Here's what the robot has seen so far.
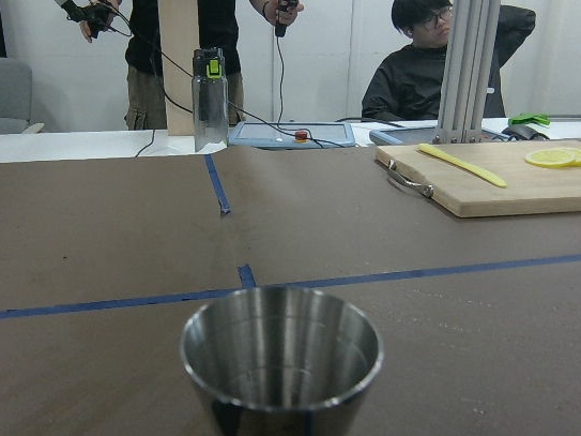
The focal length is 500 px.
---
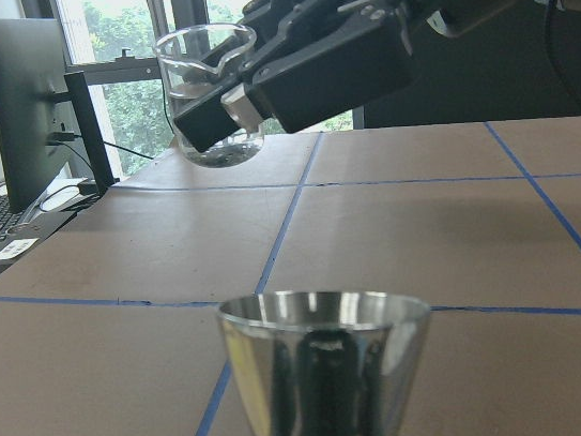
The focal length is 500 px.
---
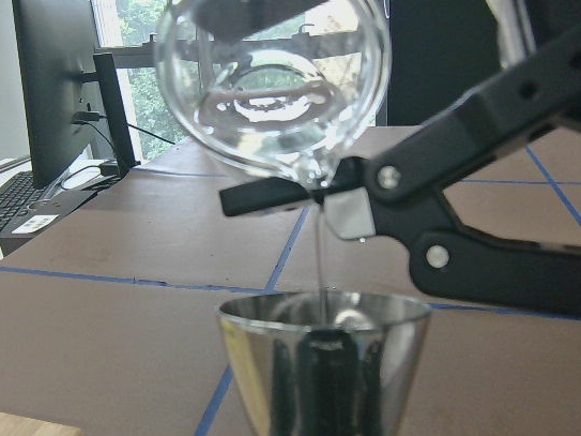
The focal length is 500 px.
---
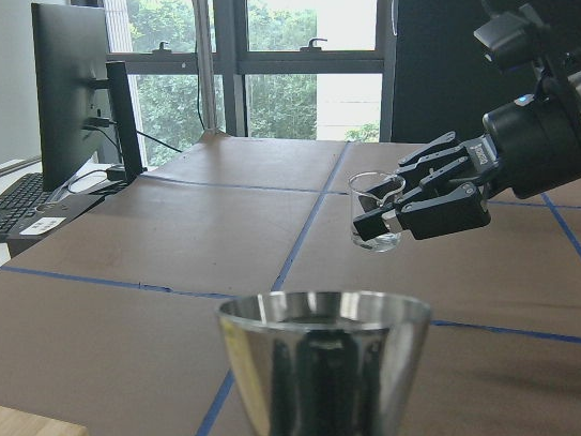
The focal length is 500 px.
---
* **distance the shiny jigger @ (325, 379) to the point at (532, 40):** 271 mm
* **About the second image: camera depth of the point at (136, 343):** 541 mm
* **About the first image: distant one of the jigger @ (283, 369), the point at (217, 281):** the point at (217, 281)
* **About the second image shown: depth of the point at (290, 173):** 1020 mm
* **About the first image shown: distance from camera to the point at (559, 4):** 2507 mm
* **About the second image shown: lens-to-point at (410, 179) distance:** 921 mm
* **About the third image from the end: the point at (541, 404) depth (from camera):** 415 mm
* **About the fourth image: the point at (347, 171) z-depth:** 1079 mm
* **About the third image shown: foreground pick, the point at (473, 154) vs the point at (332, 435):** the point at (473, 154)
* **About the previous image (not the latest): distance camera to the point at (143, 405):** 433 mm
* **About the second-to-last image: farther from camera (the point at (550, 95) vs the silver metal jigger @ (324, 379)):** the silver metal jigger @ (324, 379)
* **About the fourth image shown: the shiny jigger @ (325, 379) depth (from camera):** 210 mm
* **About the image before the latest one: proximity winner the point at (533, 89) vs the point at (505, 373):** the point at (533, 89)
